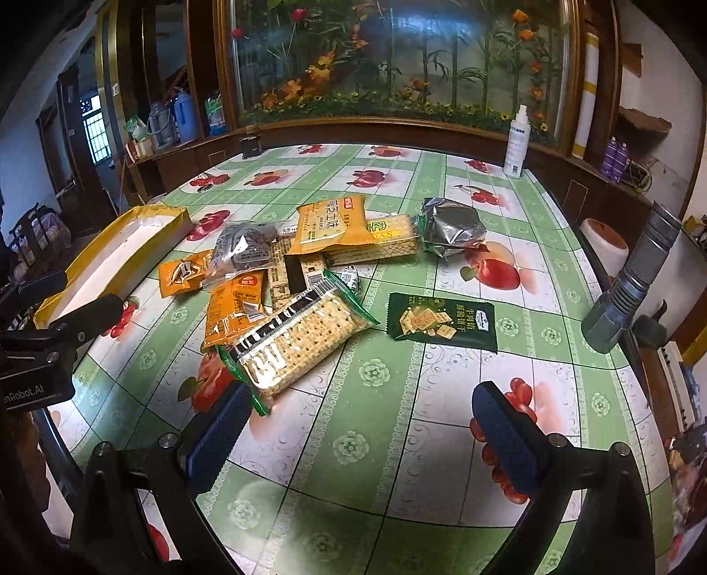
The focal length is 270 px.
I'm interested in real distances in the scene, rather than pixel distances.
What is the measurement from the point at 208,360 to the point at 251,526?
5.42 inches

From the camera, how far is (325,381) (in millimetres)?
191

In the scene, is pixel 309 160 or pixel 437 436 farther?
pixel 309 160

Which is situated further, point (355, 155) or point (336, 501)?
point (355, 155)

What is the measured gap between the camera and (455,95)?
96.4 centimetres

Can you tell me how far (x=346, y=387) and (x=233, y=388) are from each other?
0.339 ft

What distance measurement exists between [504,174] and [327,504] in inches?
25.88

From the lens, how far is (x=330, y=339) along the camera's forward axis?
18.5 cm

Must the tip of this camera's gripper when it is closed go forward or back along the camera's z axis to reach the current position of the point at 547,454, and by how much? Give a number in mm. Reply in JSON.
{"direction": "back", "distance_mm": 74}

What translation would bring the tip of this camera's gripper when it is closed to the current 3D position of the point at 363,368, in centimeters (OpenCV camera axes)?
(0.1, 1.0, 6.8)

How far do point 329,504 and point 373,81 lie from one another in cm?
149.3

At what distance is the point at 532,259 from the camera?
0.286m

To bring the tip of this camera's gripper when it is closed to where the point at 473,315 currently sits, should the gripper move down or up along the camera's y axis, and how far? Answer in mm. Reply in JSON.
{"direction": "up", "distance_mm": 27}

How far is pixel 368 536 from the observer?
11.5 cm

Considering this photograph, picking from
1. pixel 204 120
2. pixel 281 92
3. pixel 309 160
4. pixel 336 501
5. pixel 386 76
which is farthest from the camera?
pixel 204 120

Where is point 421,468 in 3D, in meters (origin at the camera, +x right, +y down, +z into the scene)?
(0.038, 0.102, 0.144)

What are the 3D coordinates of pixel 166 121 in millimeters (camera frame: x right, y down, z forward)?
(-1254, -1180, 1112)

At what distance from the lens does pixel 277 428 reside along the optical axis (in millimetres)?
164

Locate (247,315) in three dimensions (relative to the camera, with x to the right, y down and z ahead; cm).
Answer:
(-9.4, 0.9, 21.4)

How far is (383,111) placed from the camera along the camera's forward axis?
109.3 cm

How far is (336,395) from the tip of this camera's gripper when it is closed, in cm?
6.2

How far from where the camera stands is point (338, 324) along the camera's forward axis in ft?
0.629

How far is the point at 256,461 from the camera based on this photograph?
14.7cm

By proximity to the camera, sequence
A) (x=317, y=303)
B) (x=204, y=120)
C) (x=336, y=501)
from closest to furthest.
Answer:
(x=336, y=501) → (x=317, y=303) → (x=204, y=120)

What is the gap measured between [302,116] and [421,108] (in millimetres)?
611

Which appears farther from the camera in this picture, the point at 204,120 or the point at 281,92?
the point at 204,120

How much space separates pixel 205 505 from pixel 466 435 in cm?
18.2
